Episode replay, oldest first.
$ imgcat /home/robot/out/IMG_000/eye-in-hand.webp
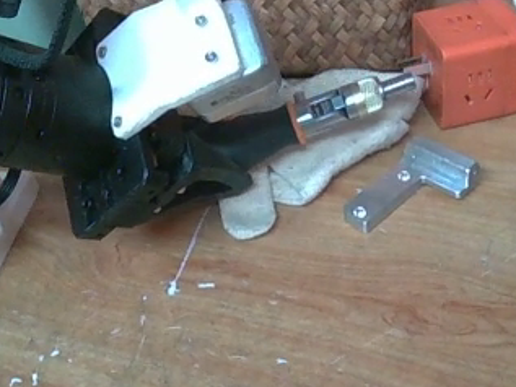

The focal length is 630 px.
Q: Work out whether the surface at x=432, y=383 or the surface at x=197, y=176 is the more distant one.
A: surface at x=197, y=176
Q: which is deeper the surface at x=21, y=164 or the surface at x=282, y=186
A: surface at x=282, y=186
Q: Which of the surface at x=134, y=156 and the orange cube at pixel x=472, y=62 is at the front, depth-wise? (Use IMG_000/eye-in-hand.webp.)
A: surface at x=134, y=156
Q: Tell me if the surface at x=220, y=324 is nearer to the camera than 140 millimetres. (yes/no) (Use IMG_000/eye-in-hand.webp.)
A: No
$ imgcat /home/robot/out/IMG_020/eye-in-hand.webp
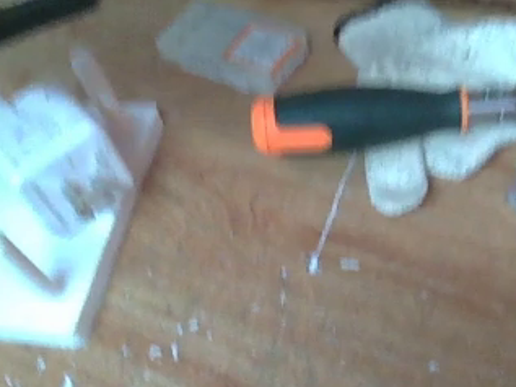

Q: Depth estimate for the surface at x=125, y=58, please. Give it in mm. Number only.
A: 468
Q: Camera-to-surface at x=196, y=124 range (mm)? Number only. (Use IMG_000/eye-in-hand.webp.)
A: 365
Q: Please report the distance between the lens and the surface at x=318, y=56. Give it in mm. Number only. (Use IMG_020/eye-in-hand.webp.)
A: 424
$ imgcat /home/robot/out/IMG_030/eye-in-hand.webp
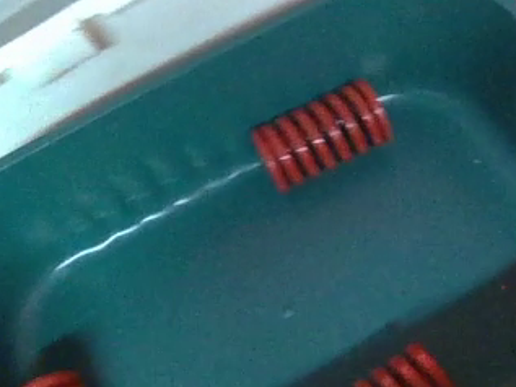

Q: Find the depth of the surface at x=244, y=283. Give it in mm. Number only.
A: 261
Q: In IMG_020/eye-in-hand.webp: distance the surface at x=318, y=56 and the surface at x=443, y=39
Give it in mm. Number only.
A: 83
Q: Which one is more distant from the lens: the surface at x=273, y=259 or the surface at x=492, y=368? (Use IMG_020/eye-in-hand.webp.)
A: surface at x=273, y=259
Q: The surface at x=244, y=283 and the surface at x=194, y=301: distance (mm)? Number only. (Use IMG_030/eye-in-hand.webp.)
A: 22
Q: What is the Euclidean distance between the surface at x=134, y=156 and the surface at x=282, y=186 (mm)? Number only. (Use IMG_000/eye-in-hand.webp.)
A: 116
